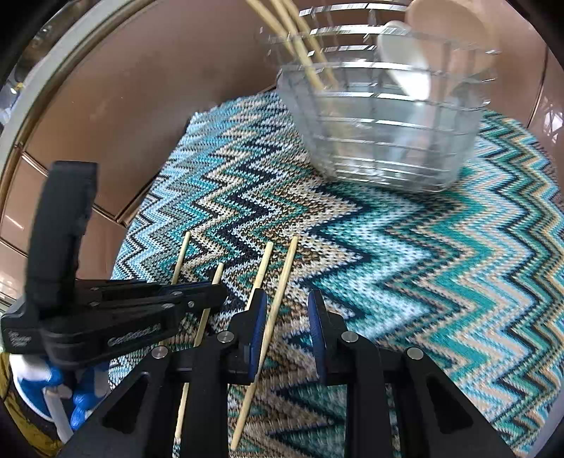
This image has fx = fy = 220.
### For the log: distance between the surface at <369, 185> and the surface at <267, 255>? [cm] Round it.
~10 cm

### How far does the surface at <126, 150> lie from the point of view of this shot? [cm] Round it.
~31 cm

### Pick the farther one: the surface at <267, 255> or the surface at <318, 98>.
The surface at <267, 255>

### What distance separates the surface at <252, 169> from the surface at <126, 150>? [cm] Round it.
~30 cm

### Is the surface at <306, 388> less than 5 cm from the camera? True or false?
False

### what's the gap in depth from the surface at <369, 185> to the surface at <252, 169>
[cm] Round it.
~5 cm

